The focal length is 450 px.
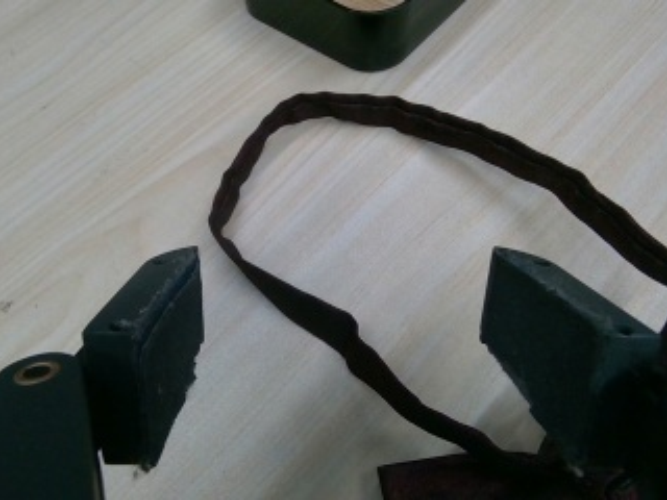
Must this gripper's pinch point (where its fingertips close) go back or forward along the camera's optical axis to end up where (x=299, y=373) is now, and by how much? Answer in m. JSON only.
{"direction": "forward", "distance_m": 0.035}

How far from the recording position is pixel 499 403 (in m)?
0.142

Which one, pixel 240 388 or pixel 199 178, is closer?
pixel 240 388

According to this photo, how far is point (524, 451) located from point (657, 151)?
0.408 feet

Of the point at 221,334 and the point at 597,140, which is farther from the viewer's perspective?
the point at 597,140

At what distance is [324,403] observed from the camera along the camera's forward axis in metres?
0.144

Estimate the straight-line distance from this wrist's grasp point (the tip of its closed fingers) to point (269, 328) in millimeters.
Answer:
52

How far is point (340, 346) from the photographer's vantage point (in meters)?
0.151

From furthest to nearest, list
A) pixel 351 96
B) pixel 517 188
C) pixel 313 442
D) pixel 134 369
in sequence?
pixel 351 96
pixel 517 188
pixel 313 442
pixel 134 369

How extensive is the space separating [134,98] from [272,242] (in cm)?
10.6

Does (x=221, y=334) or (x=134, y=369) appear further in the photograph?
(x=221, y=334)

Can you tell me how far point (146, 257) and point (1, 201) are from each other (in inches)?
3.11

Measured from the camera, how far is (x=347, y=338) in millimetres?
151

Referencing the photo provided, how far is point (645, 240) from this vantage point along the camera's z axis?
15.8cm

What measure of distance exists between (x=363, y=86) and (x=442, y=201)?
2.64 inches

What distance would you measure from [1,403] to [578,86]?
21.9 cm

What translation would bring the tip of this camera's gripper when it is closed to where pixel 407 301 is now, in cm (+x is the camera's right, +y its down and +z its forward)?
(2.3, 1.0, 4.4)

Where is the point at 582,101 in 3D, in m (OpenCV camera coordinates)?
(0.101, -0.061, 0.191)

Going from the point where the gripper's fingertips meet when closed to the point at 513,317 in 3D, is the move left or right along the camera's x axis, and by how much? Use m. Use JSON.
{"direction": "right", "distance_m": 0.034}

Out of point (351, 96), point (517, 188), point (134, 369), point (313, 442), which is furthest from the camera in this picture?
point (351, 96)

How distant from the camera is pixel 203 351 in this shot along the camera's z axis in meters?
0.154

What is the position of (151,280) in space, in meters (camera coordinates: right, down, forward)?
(-0.034, 0.006, 0.082)

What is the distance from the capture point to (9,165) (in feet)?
0.643

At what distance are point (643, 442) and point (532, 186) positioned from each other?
12.0 centimetres

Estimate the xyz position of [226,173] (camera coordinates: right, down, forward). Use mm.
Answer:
(-44, -31, 182)

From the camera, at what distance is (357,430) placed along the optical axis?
0.460 ft

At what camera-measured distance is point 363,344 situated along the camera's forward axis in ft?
0.491
